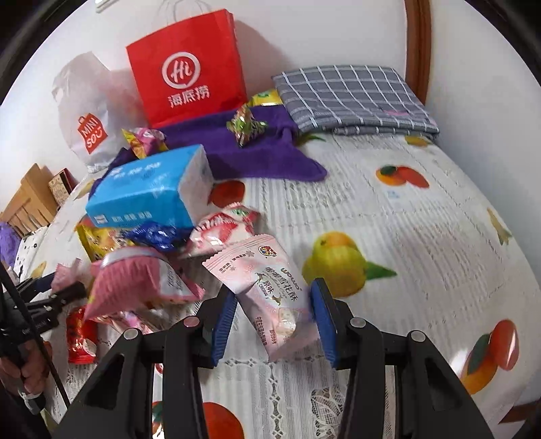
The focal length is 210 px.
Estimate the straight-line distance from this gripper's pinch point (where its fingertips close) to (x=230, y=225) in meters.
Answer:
0.071

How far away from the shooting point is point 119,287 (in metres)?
0.104

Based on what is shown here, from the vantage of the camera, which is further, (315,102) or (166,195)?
(315,102)

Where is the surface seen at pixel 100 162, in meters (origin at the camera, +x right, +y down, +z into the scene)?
(-0.457, -0.177, 0.386)

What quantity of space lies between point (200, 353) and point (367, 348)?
0.060m

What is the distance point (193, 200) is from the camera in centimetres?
19.9

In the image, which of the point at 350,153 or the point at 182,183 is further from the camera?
the point at 350,153

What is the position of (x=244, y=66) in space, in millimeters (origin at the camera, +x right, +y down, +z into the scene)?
(-73, -396, 386)

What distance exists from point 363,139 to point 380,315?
0.292 m

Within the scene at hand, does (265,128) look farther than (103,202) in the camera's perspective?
Yes

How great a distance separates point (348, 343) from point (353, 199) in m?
0.171

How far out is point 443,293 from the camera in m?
0.126

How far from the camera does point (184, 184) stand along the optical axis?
181mm

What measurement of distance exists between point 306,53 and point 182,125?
1.126 feet

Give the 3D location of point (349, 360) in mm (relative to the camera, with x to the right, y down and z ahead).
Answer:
(27, 48, 62)

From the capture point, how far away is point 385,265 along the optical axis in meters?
0.154

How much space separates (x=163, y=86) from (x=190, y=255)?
39.5 centimetres

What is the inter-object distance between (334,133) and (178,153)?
0.251 meters

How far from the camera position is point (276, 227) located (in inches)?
7.74

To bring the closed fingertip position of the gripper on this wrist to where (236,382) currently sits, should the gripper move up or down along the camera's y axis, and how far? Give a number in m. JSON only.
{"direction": "down", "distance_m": 0.063}

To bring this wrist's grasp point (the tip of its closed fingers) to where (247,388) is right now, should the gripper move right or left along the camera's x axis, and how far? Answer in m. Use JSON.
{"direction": "left", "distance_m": 0.019}

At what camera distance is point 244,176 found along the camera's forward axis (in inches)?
9.97

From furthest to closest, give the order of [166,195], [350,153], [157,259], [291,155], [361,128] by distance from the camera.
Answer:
1. [361,128]
2. [350,153]
3. [291,155]
4. [166,195]
5. [157,259]

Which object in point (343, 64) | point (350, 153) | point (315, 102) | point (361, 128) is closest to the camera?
point (350, 153)

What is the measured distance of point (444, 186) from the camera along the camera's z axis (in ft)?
0.695

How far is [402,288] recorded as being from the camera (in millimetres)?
138

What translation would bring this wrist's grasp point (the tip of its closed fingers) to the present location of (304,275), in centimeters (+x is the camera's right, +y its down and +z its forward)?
(2.2, -0.1, 3.0)
